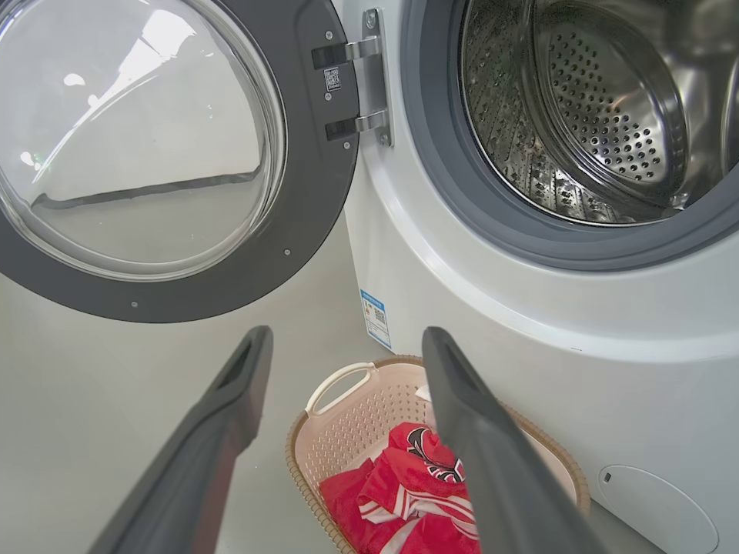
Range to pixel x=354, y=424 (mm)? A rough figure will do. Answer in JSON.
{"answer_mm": 500}

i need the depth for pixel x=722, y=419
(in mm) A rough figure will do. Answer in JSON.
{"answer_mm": 277}

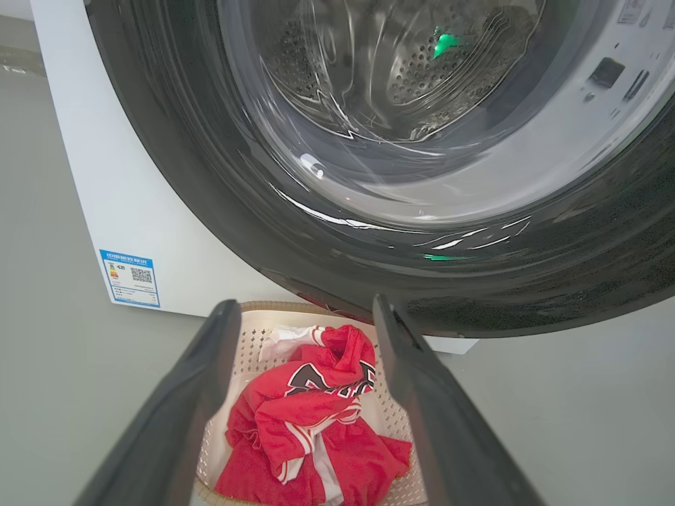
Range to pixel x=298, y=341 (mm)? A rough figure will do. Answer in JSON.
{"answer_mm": 397}

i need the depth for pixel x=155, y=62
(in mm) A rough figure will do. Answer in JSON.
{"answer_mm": 232}

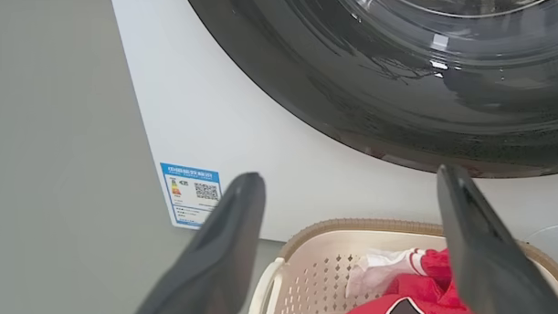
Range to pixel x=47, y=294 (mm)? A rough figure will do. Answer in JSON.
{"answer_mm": 541}

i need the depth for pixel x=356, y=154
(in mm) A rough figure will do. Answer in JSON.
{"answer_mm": 427}

